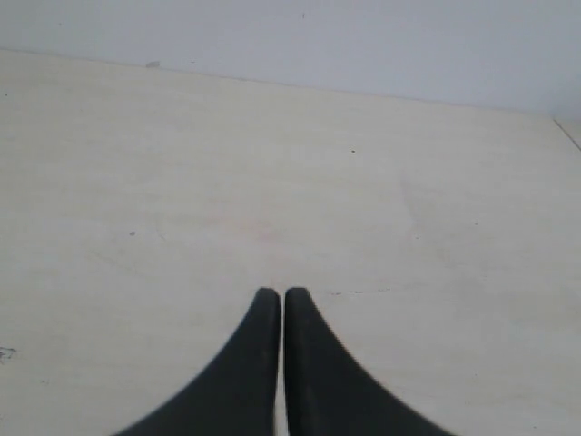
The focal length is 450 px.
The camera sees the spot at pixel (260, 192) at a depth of 43.6 centimetres.
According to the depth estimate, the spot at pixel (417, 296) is 34.5 centimetres from the camera.
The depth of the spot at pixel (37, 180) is 41.5 centimetres.
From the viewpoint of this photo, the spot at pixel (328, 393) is 7.0 centimetres away.
